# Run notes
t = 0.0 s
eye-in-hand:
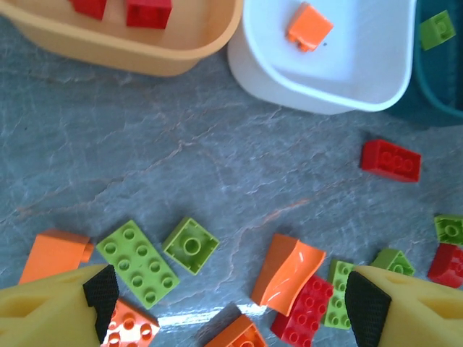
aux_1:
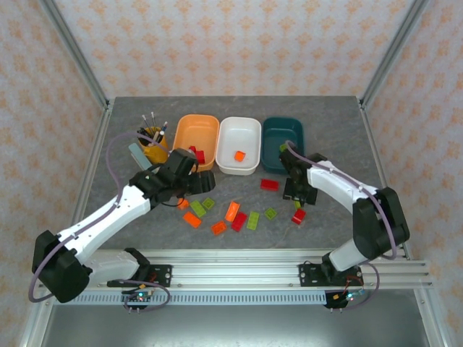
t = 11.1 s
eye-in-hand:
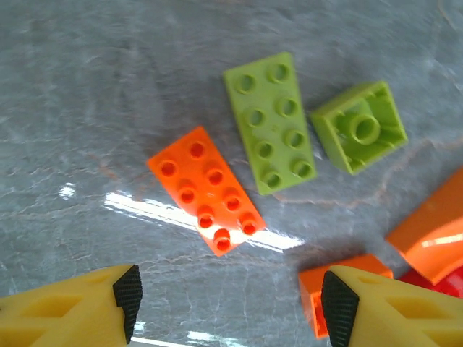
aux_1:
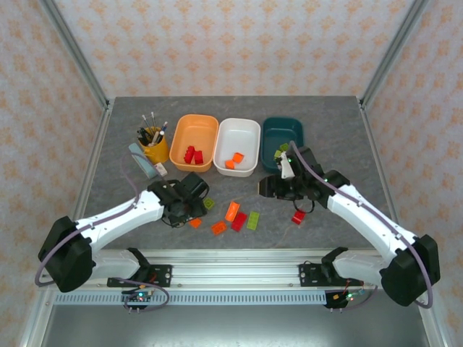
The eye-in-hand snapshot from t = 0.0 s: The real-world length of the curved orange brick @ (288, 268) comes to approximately 66 mm.
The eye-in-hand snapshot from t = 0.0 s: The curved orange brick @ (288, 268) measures 38 mm across.
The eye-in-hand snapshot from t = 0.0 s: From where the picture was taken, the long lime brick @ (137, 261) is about 213 mm away.
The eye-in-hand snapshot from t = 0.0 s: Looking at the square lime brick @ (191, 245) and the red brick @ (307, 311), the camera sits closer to the square lime brick.
